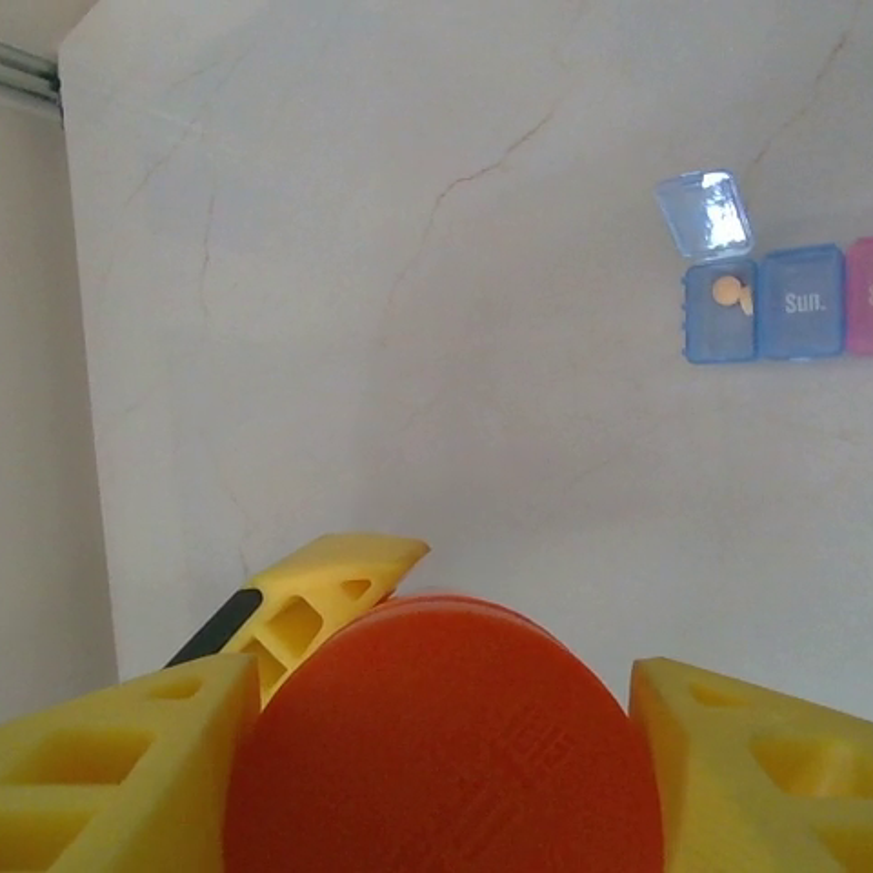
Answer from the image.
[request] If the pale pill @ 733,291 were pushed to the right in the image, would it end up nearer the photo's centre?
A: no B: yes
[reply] A
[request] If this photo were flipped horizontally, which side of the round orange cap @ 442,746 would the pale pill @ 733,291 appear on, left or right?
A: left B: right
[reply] A
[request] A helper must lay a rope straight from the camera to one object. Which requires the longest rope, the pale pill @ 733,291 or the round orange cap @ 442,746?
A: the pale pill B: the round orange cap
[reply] A
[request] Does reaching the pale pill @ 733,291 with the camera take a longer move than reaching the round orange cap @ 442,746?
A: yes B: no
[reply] A
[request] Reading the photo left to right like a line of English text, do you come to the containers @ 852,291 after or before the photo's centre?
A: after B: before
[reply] A
